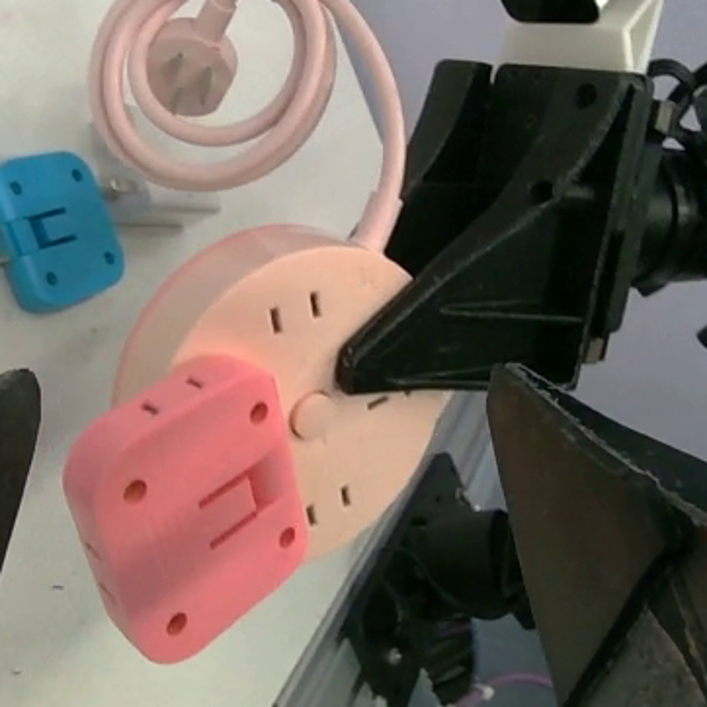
Input: How much is the width of the plug? Round it.
Output: Something like 0.06 metres.
Input: Estimate, in the real 3D scene, the distance from the plug seen at (188, 504) to the round pink socket seen at (256, 315). Round it.
Output: They're about 0.05 metres apart.
